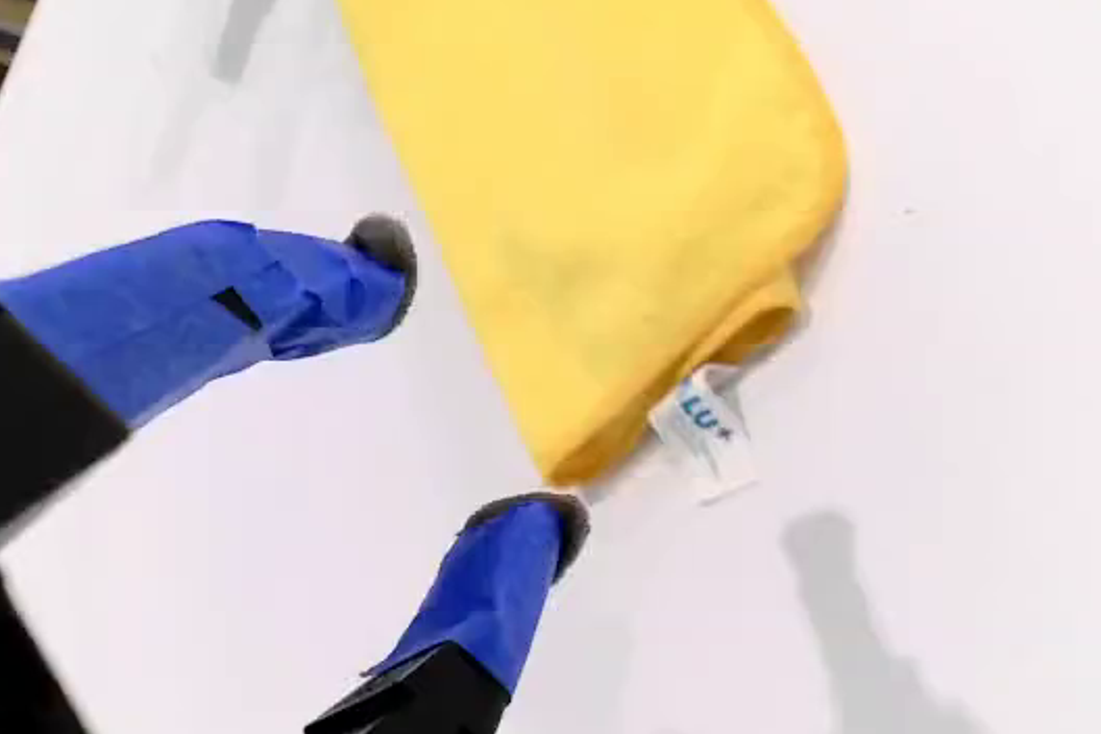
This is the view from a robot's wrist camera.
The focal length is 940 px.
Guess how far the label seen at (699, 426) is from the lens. I'd say 23.4 centimetres.
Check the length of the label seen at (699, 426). Roughly 3.0 centimetres.
